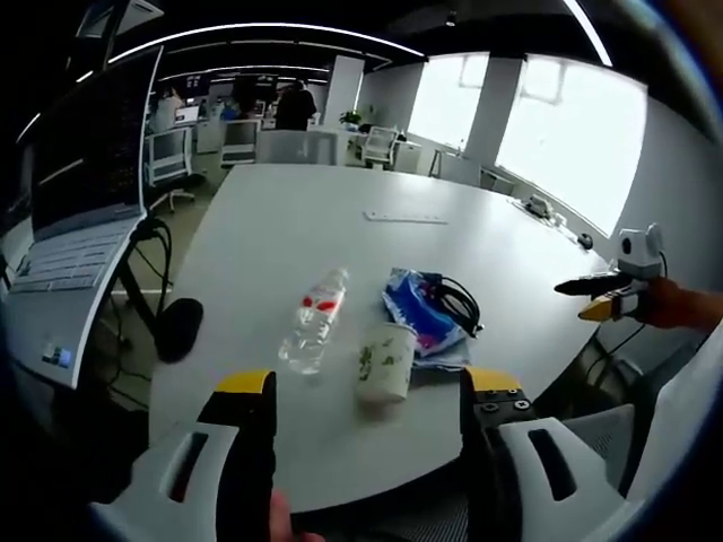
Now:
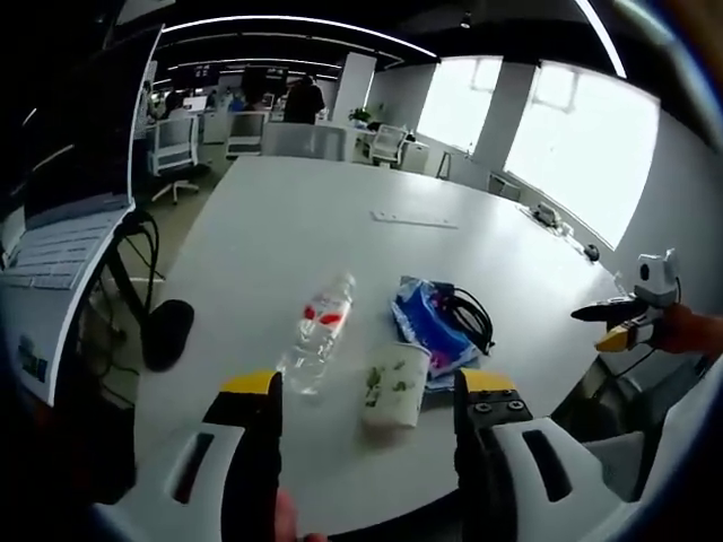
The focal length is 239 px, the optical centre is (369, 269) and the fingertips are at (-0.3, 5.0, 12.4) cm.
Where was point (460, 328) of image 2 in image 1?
[446, 312]
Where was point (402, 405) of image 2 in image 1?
[391, 378]
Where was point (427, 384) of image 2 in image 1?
[415, 361]
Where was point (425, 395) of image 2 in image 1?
[413, 370]
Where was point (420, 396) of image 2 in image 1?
[408, 370]
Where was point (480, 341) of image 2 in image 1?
[467, 324]
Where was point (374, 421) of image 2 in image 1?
[369, 397]
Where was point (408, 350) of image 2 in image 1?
[396, 330]
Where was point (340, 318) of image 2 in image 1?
[335, 305]
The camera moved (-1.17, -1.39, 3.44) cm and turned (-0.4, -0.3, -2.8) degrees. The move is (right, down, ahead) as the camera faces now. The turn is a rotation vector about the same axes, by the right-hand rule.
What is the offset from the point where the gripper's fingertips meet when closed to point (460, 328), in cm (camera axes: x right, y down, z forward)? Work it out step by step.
Same point in image 1: (446, 312)
Lens distortion: too large to triangulate
Estimated depth ≈ 32.8 cm
Right of the camera ≈ 13.5 cm
Down from the camera ≈ 8.6 cm
Offset = (right, down, depth) - fingertips = (13.5, 8.6, 32.8) - (-0.3, 5.0, 12.4) = (13.8, 3.6, 20.4) cm
Between the fingers? no
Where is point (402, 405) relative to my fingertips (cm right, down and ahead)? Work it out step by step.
Same point in image 1: (391, 378)
Lens distortion: too large to triangulate
Estimated depth ≈ 19.0 cm
Right of the camera ≈ 3.0 cm
Down from the camera ≈ 12.4 cm
Offset = (right, down, depth) - fingertips = (3.0, 12.4, 19.0) - (-0.3, 5.0, 12.4) = (3.3, 7.4, 6.6) cm
Between the fingers? no
